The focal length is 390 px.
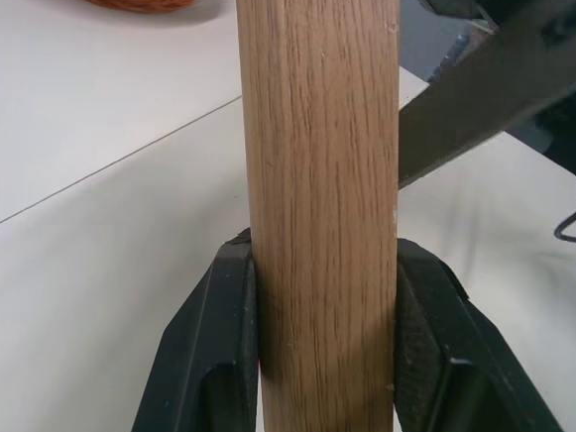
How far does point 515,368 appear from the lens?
2.42 inches

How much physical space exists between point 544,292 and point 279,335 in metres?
0.37

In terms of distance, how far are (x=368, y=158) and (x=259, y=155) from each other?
0.02m

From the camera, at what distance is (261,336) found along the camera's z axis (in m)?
0.08

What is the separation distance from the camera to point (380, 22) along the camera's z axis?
7.4 centimetres

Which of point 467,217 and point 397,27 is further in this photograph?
point 467,217

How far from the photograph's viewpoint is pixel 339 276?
74mm

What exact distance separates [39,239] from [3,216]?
0.02m

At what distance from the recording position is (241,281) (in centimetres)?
7.4

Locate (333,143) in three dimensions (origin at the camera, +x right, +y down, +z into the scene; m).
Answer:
(0.009, -0.014, 0.074)

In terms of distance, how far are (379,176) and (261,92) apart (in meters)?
0.03

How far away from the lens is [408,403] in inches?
2.74

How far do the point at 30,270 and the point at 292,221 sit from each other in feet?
0.62

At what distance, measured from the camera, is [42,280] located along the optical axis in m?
0.20

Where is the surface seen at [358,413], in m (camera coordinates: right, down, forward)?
(0.014, 0.040, 0.079)

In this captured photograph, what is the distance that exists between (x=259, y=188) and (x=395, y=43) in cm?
3.9

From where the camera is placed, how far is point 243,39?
8.0 cm

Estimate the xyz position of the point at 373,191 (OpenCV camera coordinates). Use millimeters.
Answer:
(16, -5, 75)

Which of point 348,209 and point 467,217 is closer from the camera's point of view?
point 348,209

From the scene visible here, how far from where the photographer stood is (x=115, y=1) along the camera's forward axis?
1.145 feet
